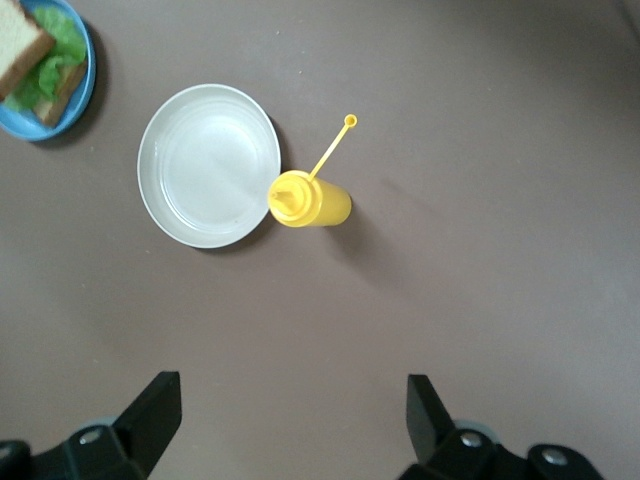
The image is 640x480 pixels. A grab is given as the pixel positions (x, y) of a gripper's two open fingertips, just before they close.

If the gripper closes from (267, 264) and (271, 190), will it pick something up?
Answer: No

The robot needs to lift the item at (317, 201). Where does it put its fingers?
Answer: [[296, 248], [308, 151]]

